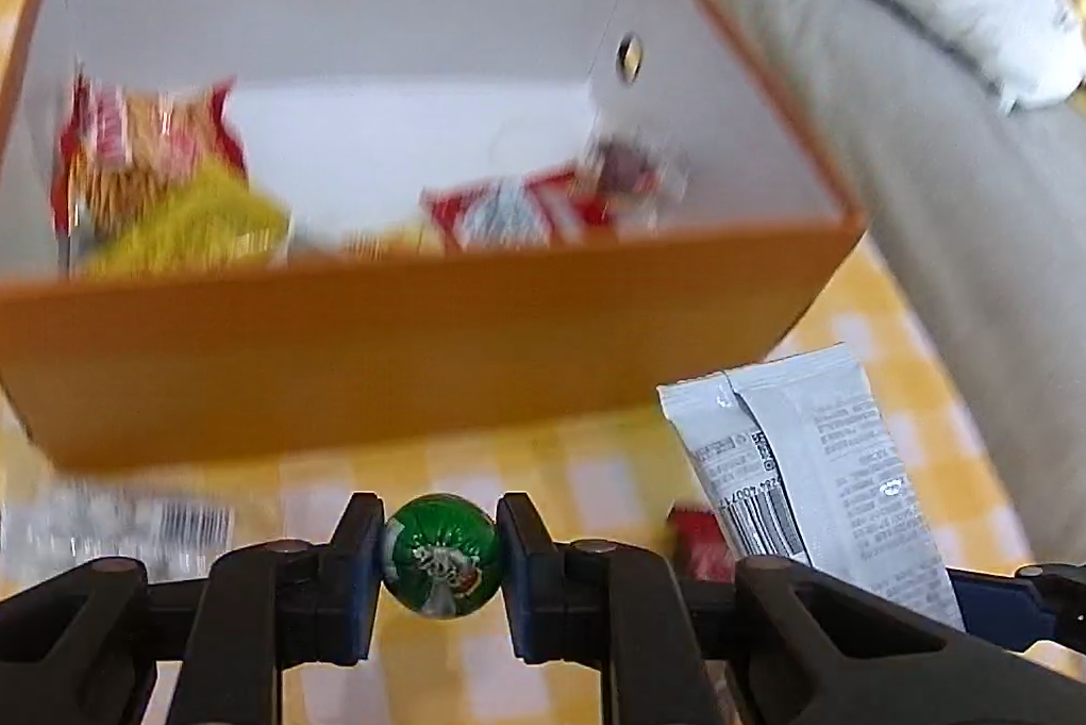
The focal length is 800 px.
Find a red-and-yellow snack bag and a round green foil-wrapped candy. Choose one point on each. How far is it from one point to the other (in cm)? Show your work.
Red-and-yellow snack bag: pixel (148, 146), depth ≈ 30.5 cm
Round green foil-wrapped candy: pixel (439, 557), depth ≈ 13.2 cm
Offset across the image ≈ 16.7 cm
Depth offset = 30.5 - 13.2 = 17.3 cm
Total distance = √(offset across the image² + depth offset²) = √(16.7² + 17.3²) = 24.0 cm
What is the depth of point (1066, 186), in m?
0.528
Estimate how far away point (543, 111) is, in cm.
43.5
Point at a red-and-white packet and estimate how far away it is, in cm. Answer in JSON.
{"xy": [521, 209], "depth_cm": 34.7}
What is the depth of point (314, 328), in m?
0.224
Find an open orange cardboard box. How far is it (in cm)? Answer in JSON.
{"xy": [339, 347], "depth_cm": 23.6}
